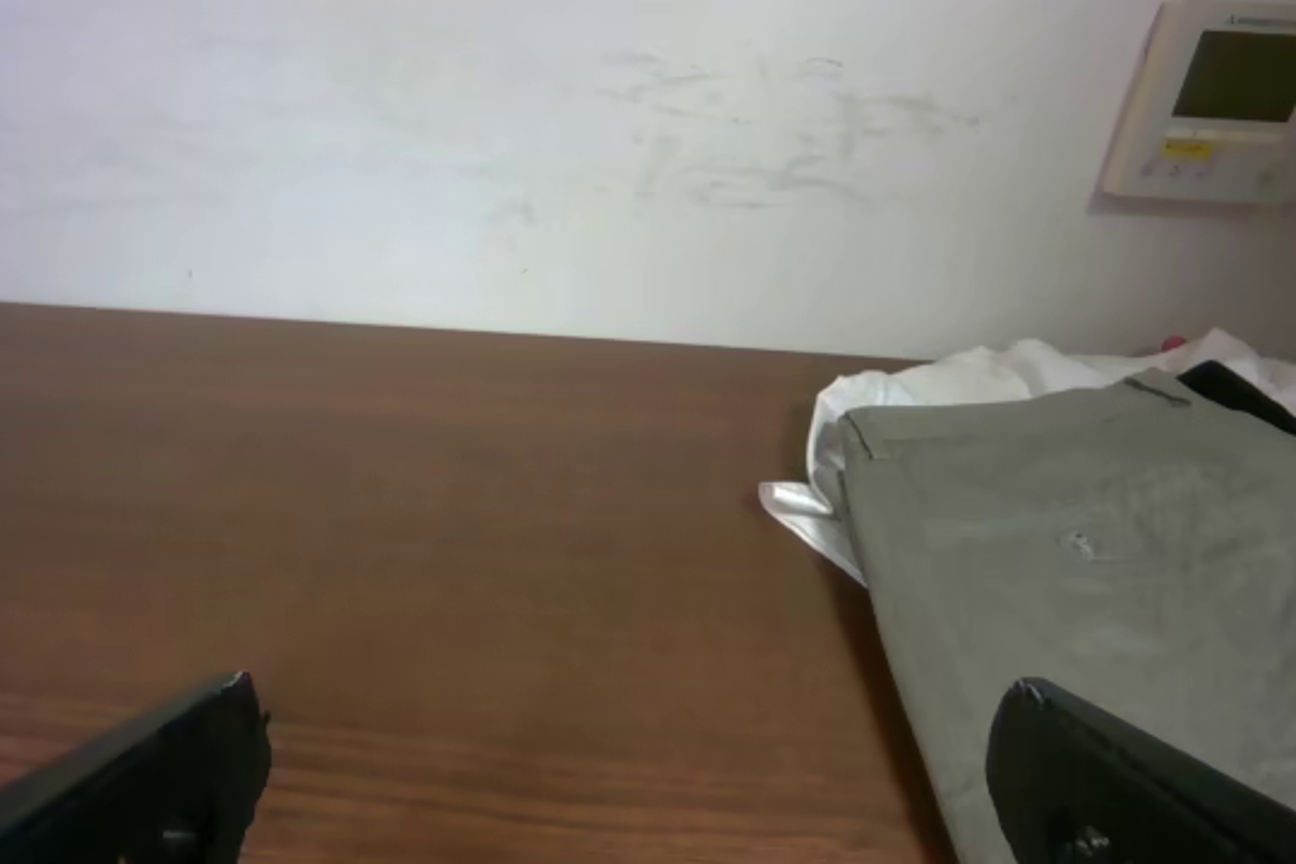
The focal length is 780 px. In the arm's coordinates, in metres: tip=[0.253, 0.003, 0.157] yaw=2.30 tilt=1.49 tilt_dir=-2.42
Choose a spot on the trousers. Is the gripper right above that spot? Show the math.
Trousers: at (1136, 598)
Spot straight below the gripper: below the picture
Offset right in the picture ≈ 0.241 m
Offset up in the picture ≈ 0.207 m
Picture right, in the arm's axes = (cos(yaw), sin(yaw)) = (cos(2.30), sin(2.30)) = (-0.666, 0.746)
Picture up, in the arm's axes = (-sin(yaw), cos(yaw)) = (-0.746, -0.666)
Move = offset right · picture right + offset up · picture up = 0.241 · (-0.666, 0.746) + 0.207 · (-0.746, -0.666) = (-0.315, 0.042) m
New position = tip + move = (0.253, 0.003) + (-0.315, 0.042) = (-0.062, 0.045) m
Length of the move = √((-0.315)² + 0.042²) = 0.318 m
Lined up (within 0.02 m)? 0.318 ≥ 0.02, so no
